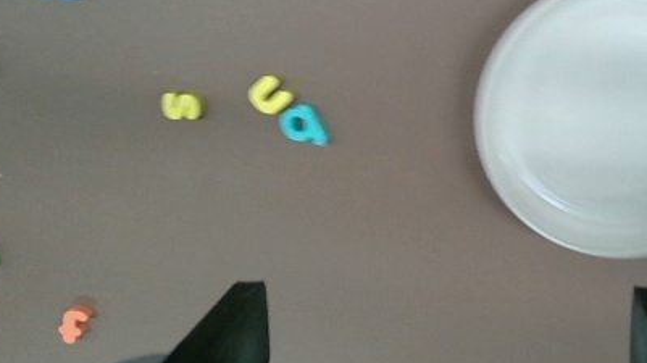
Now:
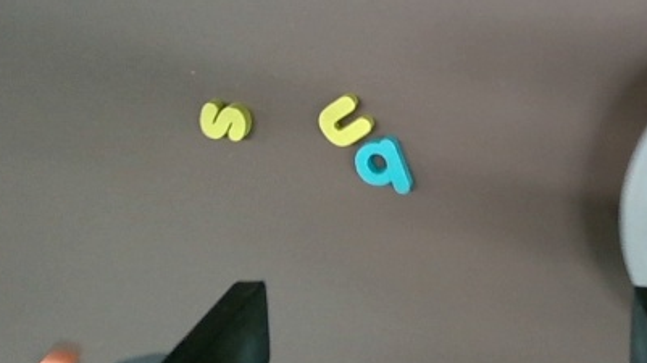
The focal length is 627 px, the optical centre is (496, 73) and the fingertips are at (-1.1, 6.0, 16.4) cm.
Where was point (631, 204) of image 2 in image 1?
[486, 132]
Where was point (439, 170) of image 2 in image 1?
[346, 124]
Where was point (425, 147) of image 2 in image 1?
[333, 107]
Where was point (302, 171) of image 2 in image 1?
[244, 138]
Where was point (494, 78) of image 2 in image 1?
[377, 48]
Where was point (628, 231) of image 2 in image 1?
[487, 155]
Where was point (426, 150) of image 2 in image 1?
[334, 110]
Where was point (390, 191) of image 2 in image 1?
[311, 145]
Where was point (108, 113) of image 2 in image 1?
[95, 111]
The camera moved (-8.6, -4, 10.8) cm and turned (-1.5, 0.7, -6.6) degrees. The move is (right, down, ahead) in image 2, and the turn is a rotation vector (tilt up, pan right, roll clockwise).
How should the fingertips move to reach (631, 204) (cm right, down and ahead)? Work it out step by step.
Match in image 1: (486, 132)
Lens distortion: small
With the camera's turn undone = (486, 132) rotated by (1.5, -0.7, 6.6) degrees = (473, 114)
Parallax in x = 473 - 631 = -158 px
Pixels from centre = 473 - 496 = -23 px
Depth = (focal length * move right - pixels from centre * move ahead) / parallax = (627 * (-8.6) - (-23) * 10.8) / (-158) = (-5392.2 - (-248.4)) / (-158) = -5143.8 / (-158) = 32.6 cm
Right of the camera = (x - centre x) * depth / focal length = (631 - 496) * 32.6 / 627 = 7.0 cm
Down from the camera = (y - centre y) * depth / focal length = (204 - 73) * 32.6 / 627 = 6.8 cm
From the fingertips = (right, down, depth) - fingertips = (7.0, 6.8, 32.6) - (-1.1, 6.0, 16.4) = (8.1, 0.8, 16.2) cm
Would closing now pinch that exact spot? no
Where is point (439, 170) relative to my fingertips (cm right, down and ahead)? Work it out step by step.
Match in image 1: (346, 124)
Lens distortion: small
With the camera's turn undone = (346, 124) rotated by (1.5, -0.7, 6.6) degrees = (334, 90)
Parallax in x = 334 - 439 = -105 px
Pixels from centre = 334 - 496 = -162 px
Depth = (focal length * move right - pixels from centre * move ahead) / parallax = (627 * (-8.6) - (-162) * 10.8) / (-105) = (-5392.2 - (-1749.6)) / (-105) = -3642.6 / (-105) = 34.7 cm
Right of the camera = (x - centre x) * depth / focal length = (439 - 496) * 34.7 / 627 = -3.2 cm
Down from the camera = (y - centre y) * depth / focal length = (170 - 73) * 34.7 / 627 = 5.4 cm
From the fingertips = (right, down, depth) - fingertips = (-3.2, 5.4, 34.7) - (-1.1, 6.0, 16.4) = (-2.1, -0.6, 18.3) cm
Would closing now pinch that exact spot? no
